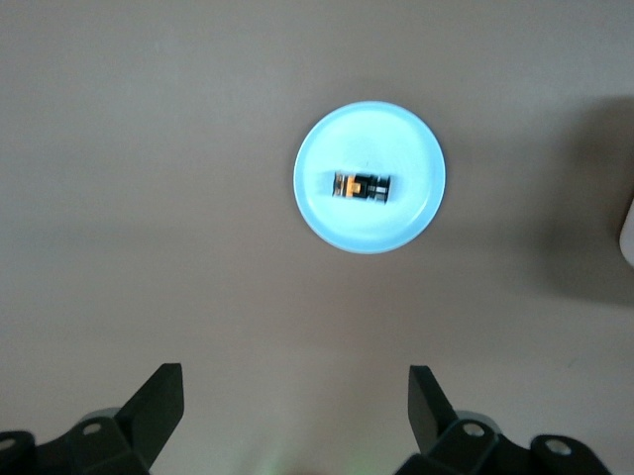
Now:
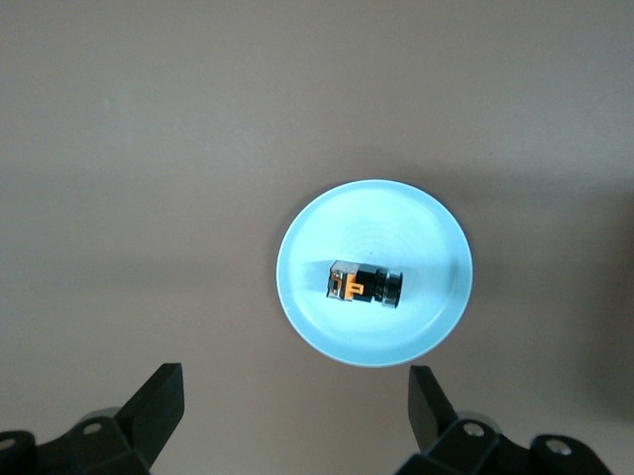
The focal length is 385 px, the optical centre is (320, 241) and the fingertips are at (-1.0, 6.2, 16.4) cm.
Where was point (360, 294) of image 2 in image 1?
[358, 193]
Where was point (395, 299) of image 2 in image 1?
[384, 196]
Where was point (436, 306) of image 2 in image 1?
[418, 204]
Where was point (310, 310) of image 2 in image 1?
[321, 210]
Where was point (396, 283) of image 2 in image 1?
[385, 184]
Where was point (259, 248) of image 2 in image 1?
[278, 163]
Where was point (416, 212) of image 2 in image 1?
[402, 129]
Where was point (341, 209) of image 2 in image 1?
[344, 127]
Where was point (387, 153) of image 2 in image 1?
[380, 81]
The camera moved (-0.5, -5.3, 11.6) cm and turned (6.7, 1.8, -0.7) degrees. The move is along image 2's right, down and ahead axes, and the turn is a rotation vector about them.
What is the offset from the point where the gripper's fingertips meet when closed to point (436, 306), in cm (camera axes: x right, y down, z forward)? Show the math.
In image 1: (418, 204)
Lens distortion: small
Without the rotation = (418, 204) rotated by (-6.7, -1.8, 0.7) degrees = (405, 250)
Disparity in y = 250 − 306 = -56 px
Pixels from centre = 250 − 241 = 9 px
Depth = (focal length × move down − pixels from centre × move ahead) / disparity = (385 × (-5.3) − 9 × 11.6) / (-56) = (-2040.5 − 104.4) / (-56) = -2144.9 / (-56) = 38.3 cm
Right of the camera = (x − centre x) × depth / focal length = (436 − 320) × 38.3 / 385 = 11.5 cm
Down from the camera = (y − centre y) × depth / focal length = (306 − 241) × 38.3 / 385 = 6.5 cm
From the fingertips = (right, down, depth) − fingertips = (11.5, 6.5, 38.3) − (-1.0, 6.2, 16.4) = (12.5, 0.3, 21.9) cm
Between the fingers? no
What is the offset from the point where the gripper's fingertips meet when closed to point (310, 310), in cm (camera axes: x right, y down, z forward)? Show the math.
In image 1: (321, 210)
Lens distortion: small
Without the rotation = (321, 210) rotated by (-6.7, -1.8, 0.7) degrees = (309, 255)
Disparity in y = 255 − 310 = -55 px
Pixels from centre = 255 − 241 = 14 px
Depth = (focal length × move down − pixels from centre × move ahead) / disparity = (385 × (-5.3) − 14 × 11.6) / (-55) = (-2040.5 − 162.4) / (-55) = -2202.9 / (-55) = 40.1 cm
Right of the camera = (x − centre x) × depth / focal length = (310 − 320) × 40.1 / 385 = -1.0 cm
Down from the camera = (y − centre y) × depth / focal length = (310 − 241) × 40.1 / 385 = 7.2 cm
From the fingertips = (right, down, depth) − fingertips = (-1.0, 7.2, 40.1) − (-1.0, 6.2, 16.4) = (0.0, 1.0, 23.7) cm
Between the fingers? no
